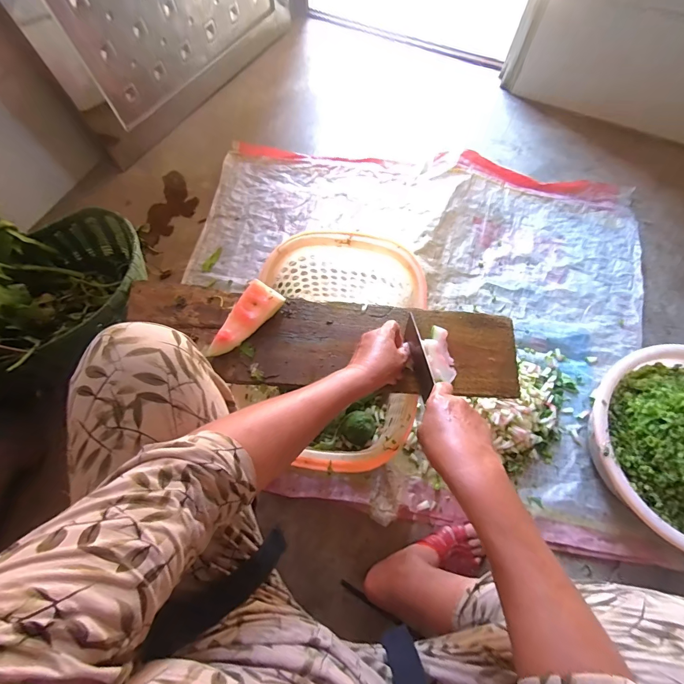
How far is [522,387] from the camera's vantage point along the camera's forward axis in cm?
73.5

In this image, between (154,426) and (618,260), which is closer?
(154,426)

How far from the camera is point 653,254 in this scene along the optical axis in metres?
0.880

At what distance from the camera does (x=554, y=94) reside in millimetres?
1084

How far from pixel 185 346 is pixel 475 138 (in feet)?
3.551

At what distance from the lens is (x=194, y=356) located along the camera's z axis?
1.133ft

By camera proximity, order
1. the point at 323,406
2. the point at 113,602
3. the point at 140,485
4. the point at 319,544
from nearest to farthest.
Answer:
the point at 113,602 → the point at 140,485 → the point at 323,406 → the point at 319,544

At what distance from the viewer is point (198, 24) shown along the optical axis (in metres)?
0.994

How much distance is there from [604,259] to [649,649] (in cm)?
85.2

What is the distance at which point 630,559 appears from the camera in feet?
2.146

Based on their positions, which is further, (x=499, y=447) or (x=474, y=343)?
(x=499, y=447)

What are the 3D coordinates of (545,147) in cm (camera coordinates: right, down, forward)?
(60.7, -57.9, 105.0)

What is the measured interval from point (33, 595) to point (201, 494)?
10.6 centimetres

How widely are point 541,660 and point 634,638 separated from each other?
0.114 metres

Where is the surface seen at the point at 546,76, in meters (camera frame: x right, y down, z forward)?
(0.612, -0.794, 1.055)

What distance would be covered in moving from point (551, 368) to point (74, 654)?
852 millimetres

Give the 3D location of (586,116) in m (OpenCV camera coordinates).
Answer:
(0.764, -0.706, 1.102)

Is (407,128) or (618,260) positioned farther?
(407,128)

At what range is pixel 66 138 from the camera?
1023 mm

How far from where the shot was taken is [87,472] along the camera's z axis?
0.288m

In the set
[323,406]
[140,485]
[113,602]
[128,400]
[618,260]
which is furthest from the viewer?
[618,260]

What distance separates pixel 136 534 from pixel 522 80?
1425 millimetres

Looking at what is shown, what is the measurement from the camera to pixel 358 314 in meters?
0.578
